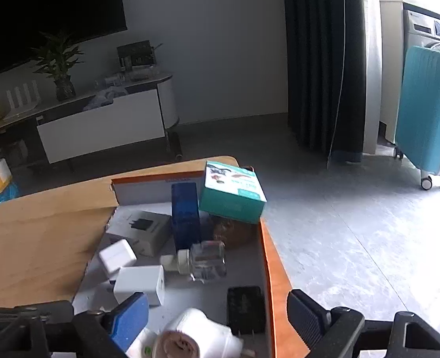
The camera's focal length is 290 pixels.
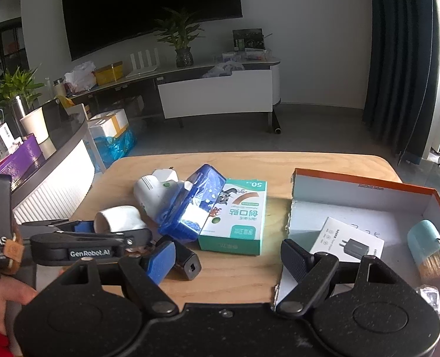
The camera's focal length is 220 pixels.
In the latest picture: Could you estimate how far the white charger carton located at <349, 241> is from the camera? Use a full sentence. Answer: The distance between the camera and the white charger carton located at <349, 241> comes out to 18.4 cm.
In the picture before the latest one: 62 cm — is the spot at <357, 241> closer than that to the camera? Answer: No
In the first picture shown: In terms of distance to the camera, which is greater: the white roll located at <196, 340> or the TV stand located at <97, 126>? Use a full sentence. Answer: Comparing the TV stand located at <97, 126> and the white roll located at <196, 340>, the more distant object is the TV stand.
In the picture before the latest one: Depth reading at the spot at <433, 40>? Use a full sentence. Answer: The camera sees the spot at <433, 40> at a depth of 123.7 cm.
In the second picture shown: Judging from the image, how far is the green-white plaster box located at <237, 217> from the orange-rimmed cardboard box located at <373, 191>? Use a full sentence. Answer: A string stretched from the green-white plaster box located at <237, 217> to the orange-rimmed cardboard box located at <373, 191> would measure 17.9 cm.
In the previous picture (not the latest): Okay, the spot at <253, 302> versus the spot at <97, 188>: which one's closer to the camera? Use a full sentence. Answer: Between the spot at <253, 302> and the spot at <97, 188>, the lens is nearest to the spot at <253, 302>.
